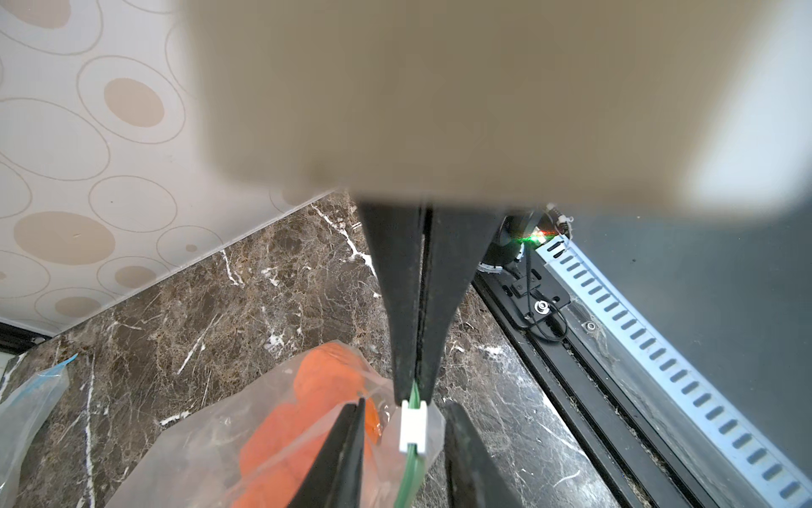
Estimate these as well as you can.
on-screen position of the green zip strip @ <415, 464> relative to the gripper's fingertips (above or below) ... below
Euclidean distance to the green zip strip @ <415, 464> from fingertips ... 0.6 in
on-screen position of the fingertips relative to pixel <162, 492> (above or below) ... above
